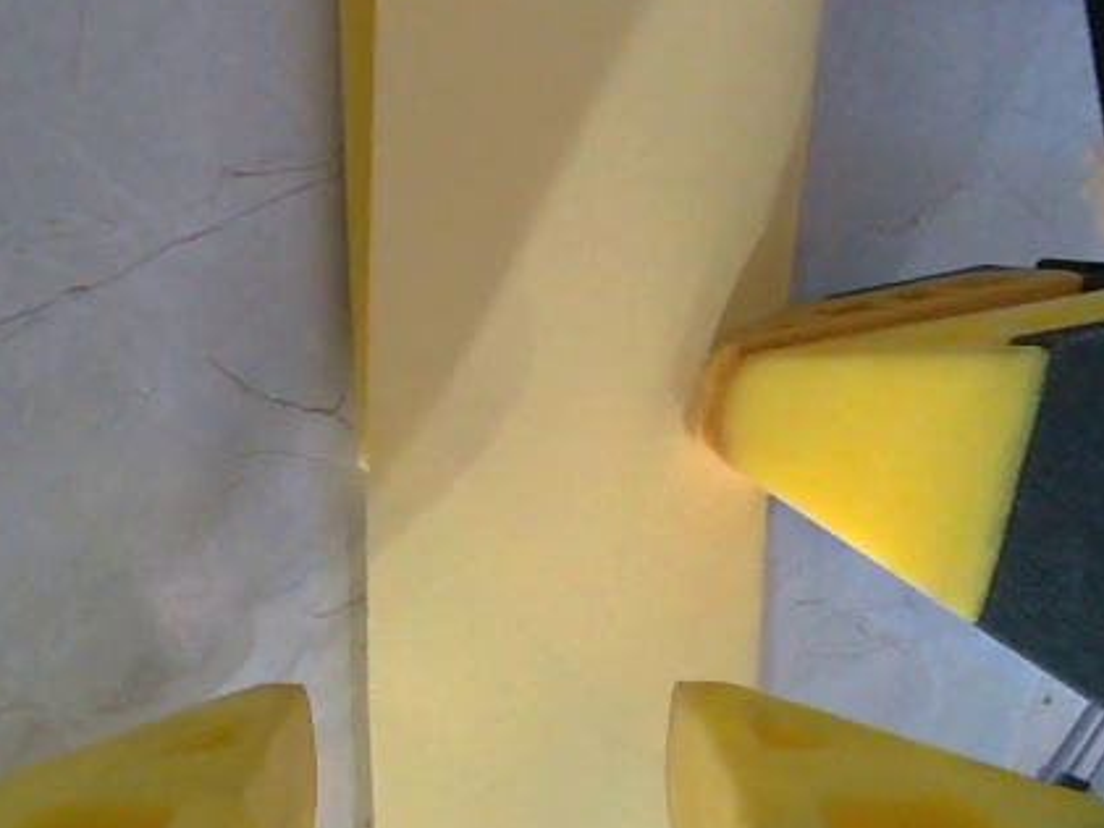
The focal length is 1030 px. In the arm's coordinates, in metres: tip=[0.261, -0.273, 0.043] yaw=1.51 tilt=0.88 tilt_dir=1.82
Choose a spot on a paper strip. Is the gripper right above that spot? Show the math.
Paper strip: pixel (575, 111)
Going straight down, the gripper lands at: (307, 647)
Gap right in the picture ≈ 0.042 m
Gap up in the picture ≈ 0.056 m
Picture right, in the arm's axes = (cos(yaw), sin(yaw)) = (cos(1.51), sin(1.51)) = (0.061, 0.998)
Picture up, in the arm's axes = (-sin(yaw), cos(yaw)) = (-0.998, 0.061)
Move = gap right × picture right + gap up × picture up = 0.042 × (0.061, 0.998) + 0.056 × (-0.998, 0.061) = (-0.053, 0.045) m
Target = tip + move = (0.261, -0.273) + (-0.053, 0.045) = (0.208, -0.228) m
Length of the move = √((-0.053)² + 0.045²) = 0.070 m
Lined up (within 0.02 m)? 0.070 ≥ 0.02, so no
